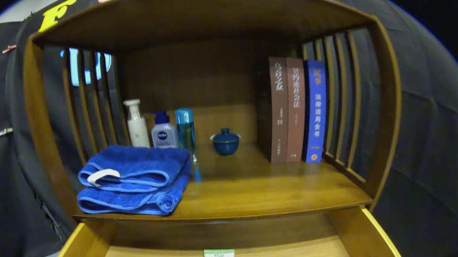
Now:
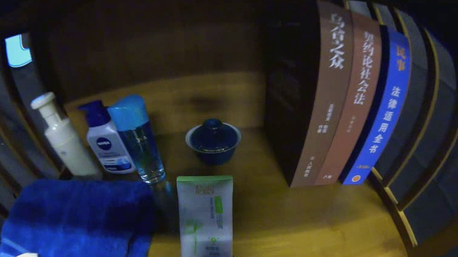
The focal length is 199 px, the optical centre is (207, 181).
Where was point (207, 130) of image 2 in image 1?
[222, 134]
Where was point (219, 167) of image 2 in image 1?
[229, 156]
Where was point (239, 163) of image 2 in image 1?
[241, 155]
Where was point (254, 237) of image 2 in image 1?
[249, 179]
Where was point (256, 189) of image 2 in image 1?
[250, 163]
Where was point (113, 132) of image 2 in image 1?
[170, 128]
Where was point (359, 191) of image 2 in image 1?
[318, 164]
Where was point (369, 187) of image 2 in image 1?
[326, 163]
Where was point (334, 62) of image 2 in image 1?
[277, 88]
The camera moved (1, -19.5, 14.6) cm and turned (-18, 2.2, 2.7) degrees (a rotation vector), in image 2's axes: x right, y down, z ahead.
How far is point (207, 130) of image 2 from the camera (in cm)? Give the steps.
In image 1: (222, 134)
Lens distortion: too large to triangulate
Depth by eye ≈ 26.5 cm
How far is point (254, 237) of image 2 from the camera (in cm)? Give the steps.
In image 1: (249, 179)
Lens distortion: too large to triangulate
Depth by eye ≈ 20.9 cm
